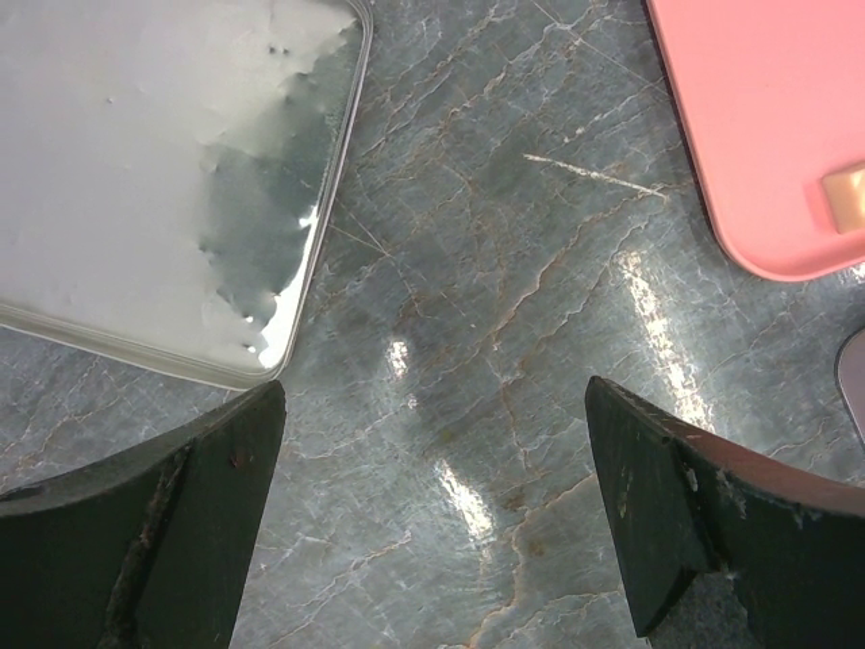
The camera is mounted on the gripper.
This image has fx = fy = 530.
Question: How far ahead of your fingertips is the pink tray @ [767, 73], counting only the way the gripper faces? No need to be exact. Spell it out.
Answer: fifteen centimetres

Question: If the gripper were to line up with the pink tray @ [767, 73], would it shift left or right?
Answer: right

